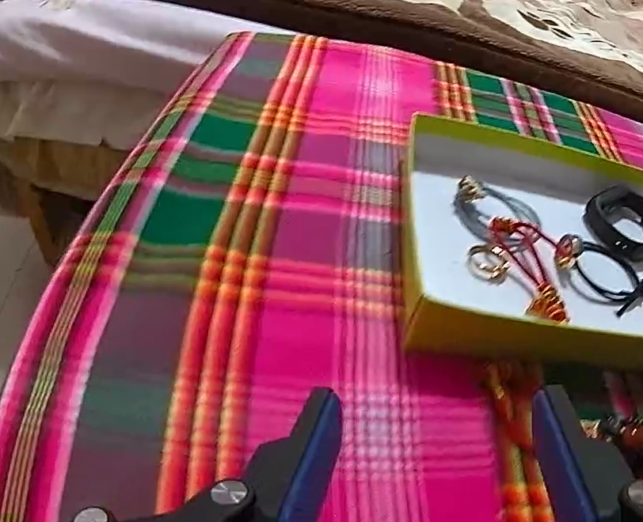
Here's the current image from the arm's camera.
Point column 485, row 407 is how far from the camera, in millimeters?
188
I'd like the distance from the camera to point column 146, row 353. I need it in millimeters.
187
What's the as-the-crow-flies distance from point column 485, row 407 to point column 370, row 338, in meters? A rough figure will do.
0.06
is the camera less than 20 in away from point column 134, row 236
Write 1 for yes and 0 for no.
1
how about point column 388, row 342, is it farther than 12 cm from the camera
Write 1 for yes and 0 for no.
1
